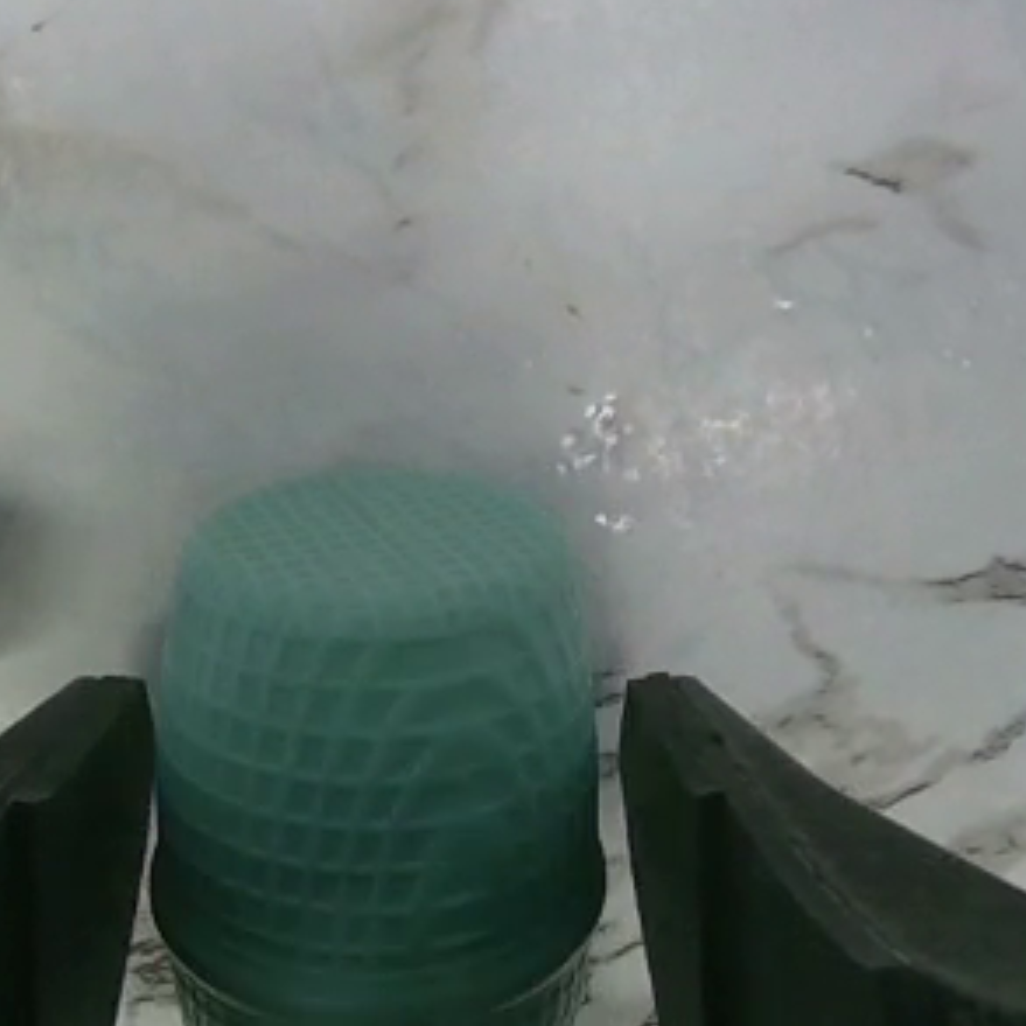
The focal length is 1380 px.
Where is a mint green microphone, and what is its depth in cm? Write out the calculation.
Location: (376, 726)
Endpoints: (159, 917), (593, 917)
Span in pixels = 593 - 159 = 434 px
True span ~ 4.2 cm
Depth = focal length * true span / span in pixels = 1380 * 4.2 / 434 = 13.4 cm
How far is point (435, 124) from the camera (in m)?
0.143
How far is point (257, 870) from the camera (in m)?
0.125
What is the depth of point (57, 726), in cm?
12.7
